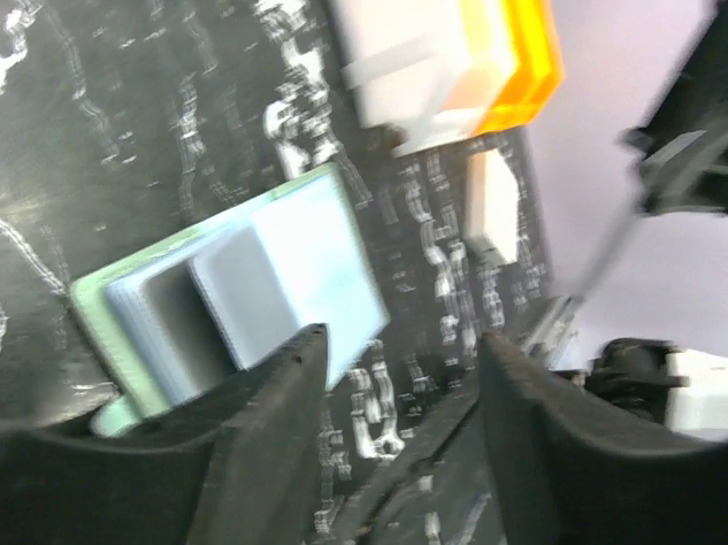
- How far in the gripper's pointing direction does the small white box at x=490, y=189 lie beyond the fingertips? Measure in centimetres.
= 29.5
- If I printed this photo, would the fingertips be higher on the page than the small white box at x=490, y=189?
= no
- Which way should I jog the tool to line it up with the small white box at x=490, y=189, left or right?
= right
